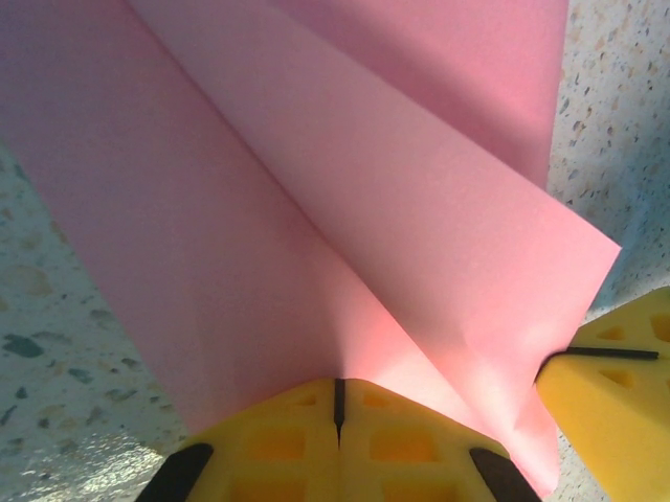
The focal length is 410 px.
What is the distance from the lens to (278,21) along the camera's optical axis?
56mm

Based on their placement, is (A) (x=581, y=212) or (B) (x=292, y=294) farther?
(A) (x=581, y=212)

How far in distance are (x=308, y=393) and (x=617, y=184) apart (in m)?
0.11

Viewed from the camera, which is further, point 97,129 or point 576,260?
point 576,260

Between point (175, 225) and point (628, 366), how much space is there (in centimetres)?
10.2

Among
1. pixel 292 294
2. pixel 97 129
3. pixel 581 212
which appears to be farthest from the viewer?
pixel 581 212

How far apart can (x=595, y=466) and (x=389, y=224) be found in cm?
8.0

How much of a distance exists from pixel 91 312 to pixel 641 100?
13.6 centimetres

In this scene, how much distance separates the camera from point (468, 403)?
110 millimetres

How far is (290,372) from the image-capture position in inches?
3.26

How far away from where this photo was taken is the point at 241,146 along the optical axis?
61 millimetres

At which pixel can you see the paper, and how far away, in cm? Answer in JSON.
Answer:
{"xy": [315, 209], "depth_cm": 7.0}

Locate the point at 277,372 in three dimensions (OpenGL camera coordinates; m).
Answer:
(-0.011, -0.024, -0.081)

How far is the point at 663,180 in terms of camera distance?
0.13 meters

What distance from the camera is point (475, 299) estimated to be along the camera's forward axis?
0.284ft

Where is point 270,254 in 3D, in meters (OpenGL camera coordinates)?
(-0.011, -0.001, -0.070)

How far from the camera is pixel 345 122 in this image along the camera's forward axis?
0.07 m

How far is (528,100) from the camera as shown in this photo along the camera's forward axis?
85 millimetres
